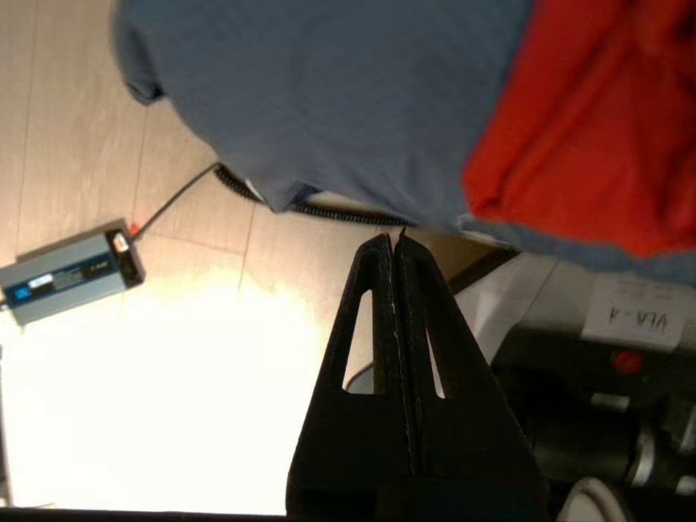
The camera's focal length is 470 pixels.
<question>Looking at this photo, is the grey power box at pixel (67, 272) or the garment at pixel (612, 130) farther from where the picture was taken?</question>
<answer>grey power box</answer>
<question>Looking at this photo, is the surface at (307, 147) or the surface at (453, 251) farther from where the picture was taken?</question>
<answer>surface at (453, 251)</answer>
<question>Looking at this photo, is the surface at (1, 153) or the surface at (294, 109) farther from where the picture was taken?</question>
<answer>surface at (1, 153)</answer>
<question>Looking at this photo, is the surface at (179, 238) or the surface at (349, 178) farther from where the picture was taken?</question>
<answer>surface at (179, 238)</answer>
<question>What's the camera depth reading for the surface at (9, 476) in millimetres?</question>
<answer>890</answer>
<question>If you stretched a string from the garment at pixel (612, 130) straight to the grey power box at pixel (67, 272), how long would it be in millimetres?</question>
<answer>838</answer>
